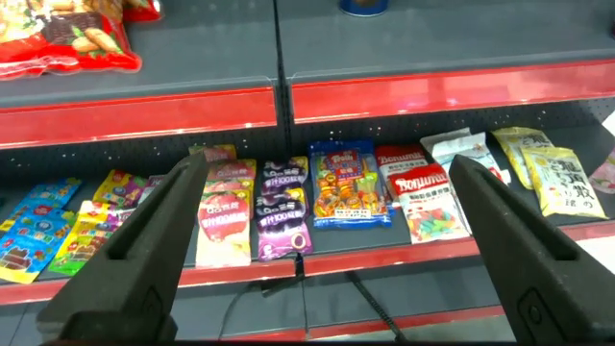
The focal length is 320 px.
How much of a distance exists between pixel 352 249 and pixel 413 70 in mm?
404

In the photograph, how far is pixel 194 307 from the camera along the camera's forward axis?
0.93m

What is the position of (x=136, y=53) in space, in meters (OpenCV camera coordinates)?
(-0.201, -0.152, 0.370)

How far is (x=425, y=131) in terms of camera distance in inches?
31.79

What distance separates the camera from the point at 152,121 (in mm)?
327

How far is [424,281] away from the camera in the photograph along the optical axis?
0.98m

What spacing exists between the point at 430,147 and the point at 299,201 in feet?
1.14

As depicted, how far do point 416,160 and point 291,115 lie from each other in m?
0.50

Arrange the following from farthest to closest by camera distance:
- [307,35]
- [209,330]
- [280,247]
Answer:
[209,330]
[280,247]
[307,35]

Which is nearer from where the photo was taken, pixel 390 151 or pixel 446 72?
pixel 446 72

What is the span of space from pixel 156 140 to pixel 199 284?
363mm

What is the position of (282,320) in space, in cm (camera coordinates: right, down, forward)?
(-6.7, 40.5, 91.3)

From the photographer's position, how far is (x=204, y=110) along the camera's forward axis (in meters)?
0.33

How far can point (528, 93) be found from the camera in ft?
1.12

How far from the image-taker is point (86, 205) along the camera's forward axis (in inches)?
28.24

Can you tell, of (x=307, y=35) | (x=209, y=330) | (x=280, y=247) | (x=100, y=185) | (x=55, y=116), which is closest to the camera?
(x=55, y=116)

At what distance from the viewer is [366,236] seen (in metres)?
0.65

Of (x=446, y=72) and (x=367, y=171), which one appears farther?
(x=367, y=171)

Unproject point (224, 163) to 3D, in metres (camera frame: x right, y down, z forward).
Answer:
(-0.200, -0.042, 0.771)

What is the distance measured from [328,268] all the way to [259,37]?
456 millimetres

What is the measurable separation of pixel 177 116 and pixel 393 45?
0.827ft

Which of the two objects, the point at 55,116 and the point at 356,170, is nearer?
the point at 55,116

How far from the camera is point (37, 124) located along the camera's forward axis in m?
0.33
